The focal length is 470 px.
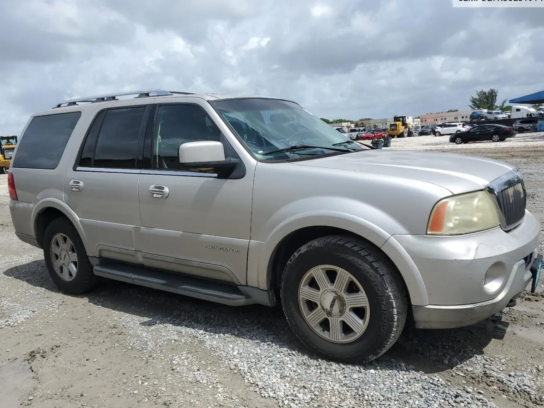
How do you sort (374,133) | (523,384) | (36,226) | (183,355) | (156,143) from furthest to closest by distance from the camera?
(374,133), (36,226), (156,143), (183,355), (523,384)

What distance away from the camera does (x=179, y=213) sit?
3853 mm

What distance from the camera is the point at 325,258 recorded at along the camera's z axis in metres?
3.10

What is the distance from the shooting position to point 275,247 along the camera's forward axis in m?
3.35

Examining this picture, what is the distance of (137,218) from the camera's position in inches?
165

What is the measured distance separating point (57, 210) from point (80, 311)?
1197 millimetres

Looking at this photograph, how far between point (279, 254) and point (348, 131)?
73.7 m

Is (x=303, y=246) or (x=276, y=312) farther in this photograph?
(x=276, y=312)

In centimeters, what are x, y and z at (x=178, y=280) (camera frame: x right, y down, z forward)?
(-80, 65, 403)

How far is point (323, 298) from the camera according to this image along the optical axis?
3.17 metres

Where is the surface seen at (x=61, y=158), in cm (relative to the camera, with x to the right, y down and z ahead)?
(-222, -48, 494)

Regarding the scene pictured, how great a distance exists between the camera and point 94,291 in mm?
5147

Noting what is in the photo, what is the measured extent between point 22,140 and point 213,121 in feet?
9.68

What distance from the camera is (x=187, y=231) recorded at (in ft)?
12.5

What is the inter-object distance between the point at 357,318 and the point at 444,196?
3.13ft

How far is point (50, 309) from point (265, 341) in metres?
2.42

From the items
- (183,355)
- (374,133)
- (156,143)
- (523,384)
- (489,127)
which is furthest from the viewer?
(374,133)

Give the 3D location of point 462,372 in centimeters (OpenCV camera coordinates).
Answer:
(122, 108, 302)

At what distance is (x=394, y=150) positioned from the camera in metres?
4.32

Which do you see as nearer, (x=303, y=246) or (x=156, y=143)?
(x=303, y=246)

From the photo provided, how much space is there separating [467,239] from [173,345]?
226 centimetres

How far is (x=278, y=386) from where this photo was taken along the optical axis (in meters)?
2.96

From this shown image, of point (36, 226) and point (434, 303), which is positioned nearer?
point (434, 303)
